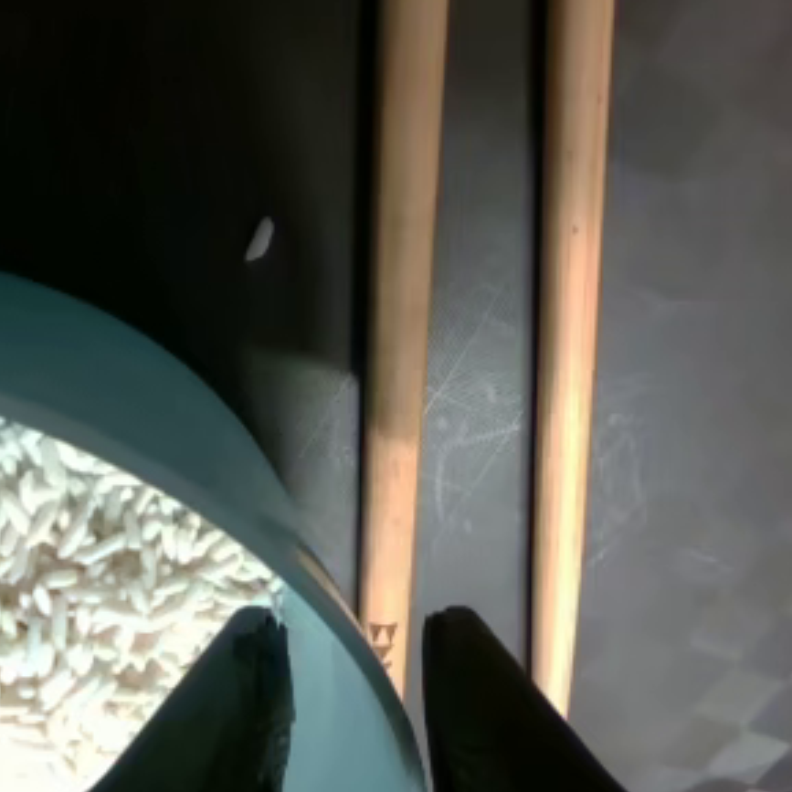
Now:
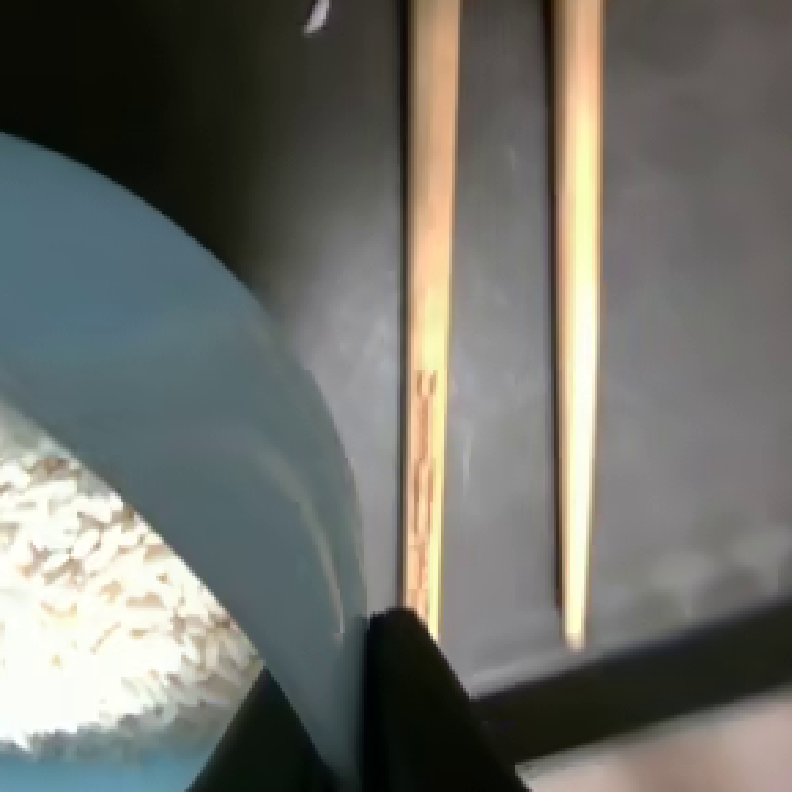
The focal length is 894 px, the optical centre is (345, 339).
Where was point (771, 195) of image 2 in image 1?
[777, 422]
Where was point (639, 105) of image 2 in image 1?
[636, 333]
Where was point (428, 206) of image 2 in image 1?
[389, 456]
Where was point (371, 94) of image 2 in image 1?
[322, 328]
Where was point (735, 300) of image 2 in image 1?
[732, 527]
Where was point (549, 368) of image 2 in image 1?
[522, 603]
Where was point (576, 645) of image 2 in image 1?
out of view
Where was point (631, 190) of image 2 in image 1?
[623, 421]
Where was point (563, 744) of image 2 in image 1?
out of view
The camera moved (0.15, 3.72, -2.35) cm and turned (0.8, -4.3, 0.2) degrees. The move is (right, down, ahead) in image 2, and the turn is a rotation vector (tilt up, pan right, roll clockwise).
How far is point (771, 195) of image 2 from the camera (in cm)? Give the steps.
Same point in image 1: (777, 422)
Lens distortion: small
Without the rotation = (777, 422) rotated by (-0.8, 4.3, -0.2) degrees = (864, 437)
Parallax in y = 437 - 195 = 242 px
Pixels from centre = 437 - 339 = 98 px
Depth = (focal length * move down - pixels from centre * move ahead) / parallax = (894 * 3.72 - 98 * (-2.35)) / 242 = (3325.68 - (-230.3)) / 242 = 3555.98 / 242 = 14.7 cm
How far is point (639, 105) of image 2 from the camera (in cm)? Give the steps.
Same point in image 1: (636, 333)
Lens distortion: small
Without the rotation = (636, 333) rotated by (-0.8, 4.3, -0.2) degrees = (712, 344)
Parallax in y = 344 - 105 = 239 px
Pixels from centre = 344 - 339 = 5 px
Depth = (focal length * move down - pixels from centre * move ahead) / parallax = (894 * 3.72 - 5 * (-2.35)) / 239 = (3325.68 - (-11.75)) / 239 = 3337.43 / 239 = 14.0 cm
